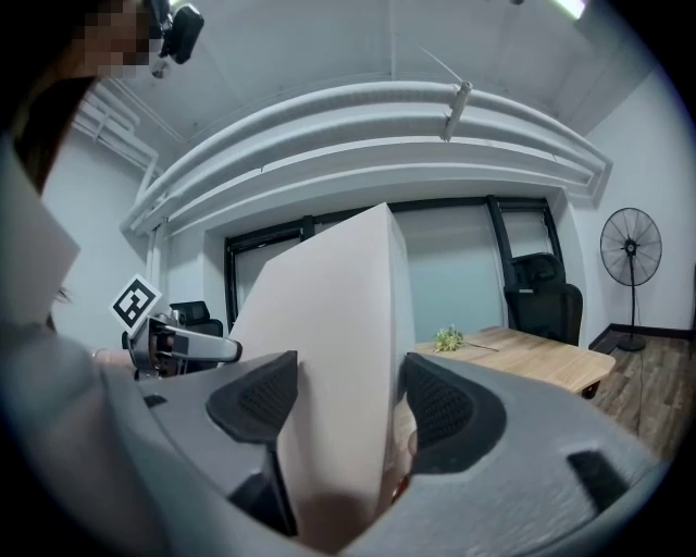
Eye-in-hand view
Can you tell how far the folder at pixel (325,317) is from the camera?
Approx. 10.8cm
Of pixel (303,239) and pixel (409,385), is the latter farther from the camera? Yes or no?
No
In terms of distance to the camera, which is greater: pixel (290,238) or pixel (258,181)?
Pixel (290,238)
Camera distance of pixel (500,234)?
Approx. 107.8cm
